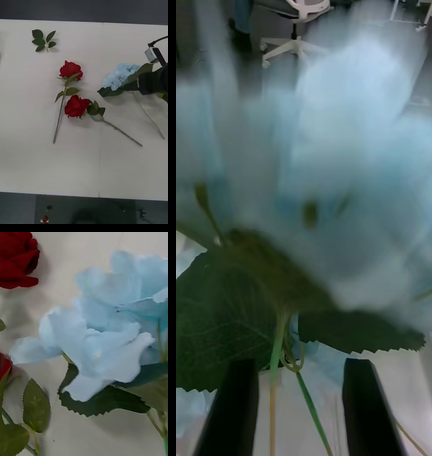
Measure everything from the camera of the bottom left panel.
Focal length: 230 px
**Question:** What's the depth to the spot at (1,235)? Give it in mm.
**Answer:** Somewhere near 234 mm.

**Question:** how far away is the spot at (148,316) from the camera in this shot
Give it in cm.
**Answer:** 15.8 cm, roughly.

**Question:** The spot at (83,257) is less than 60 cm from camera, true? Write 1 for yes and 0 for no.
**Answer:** 1

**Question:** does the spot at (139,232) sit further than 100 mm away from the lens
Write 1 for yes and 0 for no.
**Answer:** 1

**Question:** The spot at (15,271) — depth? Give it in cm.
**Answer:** 24.7 cm from the camera.

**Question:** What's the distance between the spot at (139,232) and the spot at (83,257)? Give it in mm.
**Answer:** About 61 mm apart.

